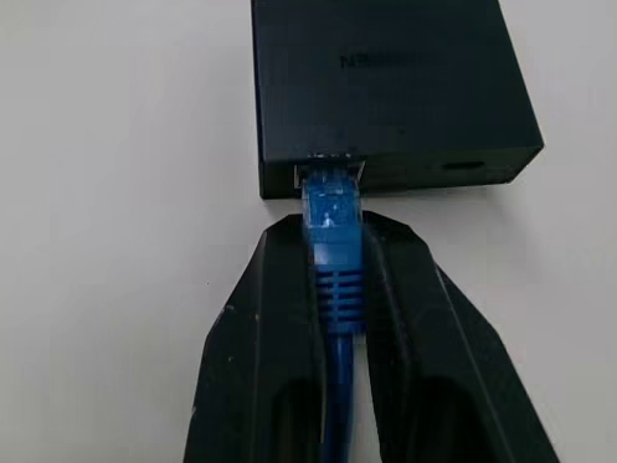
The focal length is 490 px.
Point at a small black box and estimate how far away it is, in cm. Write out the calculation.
Location: (391, 80)
Endpoints: (256, 93), (522, 80)
Size in pixels = sqrt((522 - 256)^2 + (93 - 80)^2) = 266 px
True size ≈ 5.1 cm
Depth = focal length * true size / size in pixels = 490 * 5.1 / 266 = 9.4 cm
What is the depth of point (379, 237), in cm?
7.9
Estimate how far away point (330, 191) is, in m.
0.09
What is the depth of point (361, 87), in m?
0.09
